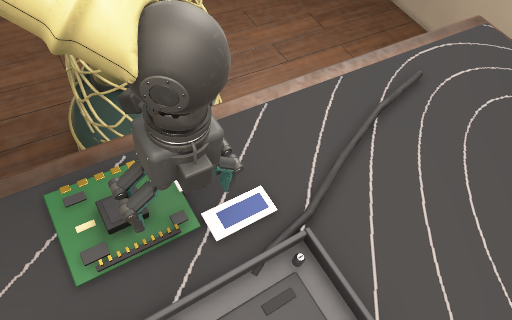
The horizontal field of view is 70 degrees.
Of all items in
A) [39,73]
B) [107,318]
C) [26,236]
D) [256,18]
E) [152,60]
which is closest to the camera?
[152,60]

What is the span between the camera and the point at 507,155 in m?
0.735

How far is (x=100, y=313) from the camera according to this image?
0.463m

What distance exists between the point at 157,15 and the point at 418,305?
20.44 inches

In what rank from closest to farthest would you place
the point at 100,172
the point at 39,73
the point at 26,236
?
the point at 26,236 < the point at 100,172 < the point at 39,73

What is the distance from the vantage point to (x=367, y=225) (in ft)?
1.951

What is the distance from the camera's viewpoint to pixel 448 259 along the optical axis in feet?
1.914

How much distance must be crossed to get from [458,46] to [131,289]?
929mm

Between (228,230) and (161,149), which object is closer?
(161,149)

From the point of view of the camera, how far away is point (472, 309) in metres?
0.543

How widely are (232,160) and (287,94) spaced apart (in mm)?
353

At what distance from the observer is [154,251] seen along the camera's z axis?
51.7 cm

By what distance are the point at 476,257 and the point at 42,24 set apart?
2.162ft

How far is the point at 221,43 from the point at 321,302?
37.9 cm

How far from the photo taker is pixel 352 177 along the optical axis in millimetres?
644

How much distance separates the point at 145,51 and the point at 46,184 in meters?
0.395

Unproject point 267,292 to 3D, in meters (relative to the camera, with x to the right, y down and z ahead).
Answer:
(0.015, 0.179, 0.492)

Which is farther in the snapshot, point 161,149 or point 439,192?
point 439,192

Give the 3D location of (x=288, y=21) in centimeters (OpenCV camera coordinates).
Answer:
(18.6, -79.3, 209.1)

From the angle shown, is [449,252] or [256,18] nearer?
[449,252]

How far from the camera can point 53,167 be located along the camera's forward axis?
58.6 centimetres

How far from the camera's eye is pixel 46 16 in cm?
22.8

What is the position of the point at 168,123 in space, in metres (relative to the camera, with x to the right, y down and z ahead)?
(-0.072, -0.030, 0.300)
